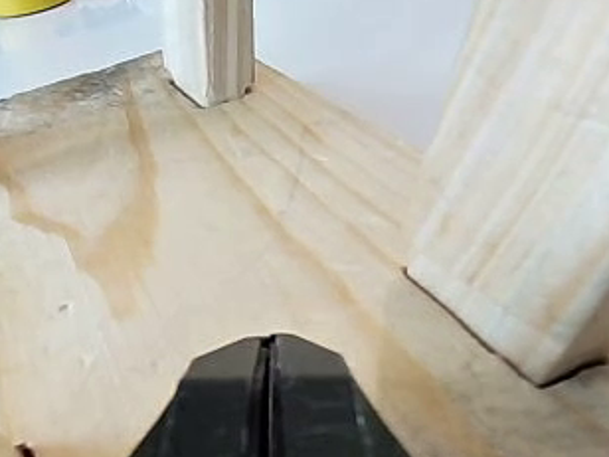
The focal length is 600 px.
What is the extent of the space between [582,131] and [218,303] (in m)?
0.076

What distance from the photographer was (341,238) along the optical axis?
5.78 inches

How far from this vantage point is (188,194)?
173 mm

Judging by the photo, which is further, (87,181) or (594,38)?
(87,181)

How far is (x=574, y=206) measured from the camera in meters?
0.095

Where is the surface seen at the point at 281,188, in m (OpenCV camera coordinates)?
(-0.007, -0.011, 0.170)

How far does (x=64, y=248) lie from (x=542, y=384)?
119mm

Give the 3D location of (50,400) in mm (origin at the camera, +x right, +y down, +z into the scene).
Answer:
(-49, 33, 109)

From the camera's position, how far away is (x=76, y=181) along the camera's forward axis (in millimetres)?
187

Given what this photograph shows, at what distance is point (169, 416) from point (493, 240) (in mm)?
66

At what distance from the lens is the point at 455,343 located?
11.3 centimetres

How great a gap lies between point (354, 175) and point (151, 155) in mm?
69

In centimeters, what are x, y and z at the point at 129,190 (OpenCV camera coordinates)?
(-5.3, -1.1, 17.9)

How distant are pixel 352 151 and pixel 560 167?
0.091m

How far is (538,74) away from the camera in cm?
9.7

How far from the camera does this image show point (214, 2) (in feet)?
0.713

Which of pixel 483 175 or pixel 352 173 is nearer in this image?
pixel 483 175

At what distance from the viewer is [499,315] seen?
4.22 inches

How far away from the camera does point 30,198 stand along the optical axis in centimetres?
18.0

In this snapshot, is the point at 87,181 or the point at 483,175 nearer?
the point at 483,175

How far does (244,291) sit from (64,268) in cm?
5.0
